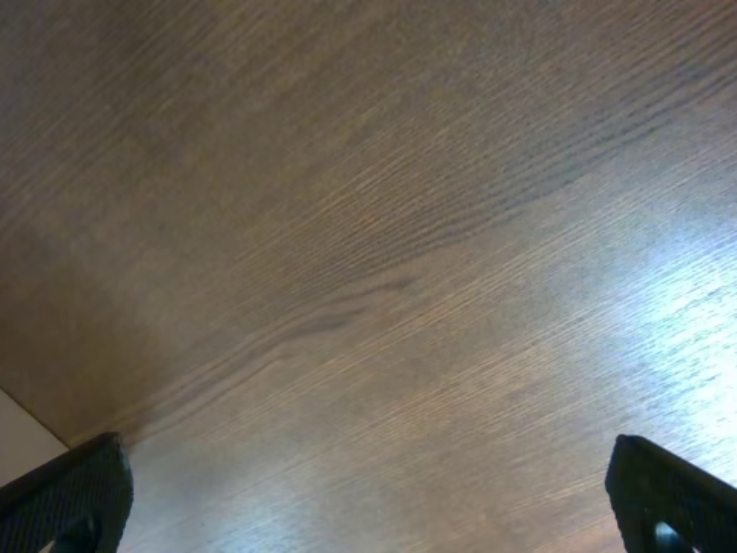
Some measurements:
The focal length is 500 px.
depth reading for pixel (582, 212): 28 centimetres
closer to camera (pixel (584, 119) vs pixel (274, 383)): pixel (584, 119)
pixel (22, 271) range from camera: 34 centimetres
estimated depth of pixel (258, 495): 37 centimetres
depth at pixel (389, 407): 34 centimetres
3D distance between pixel (258, 495) and pixel (584, 119): 34 centimetres
pixel (286, 223) z distance from camera: 31 centimetres
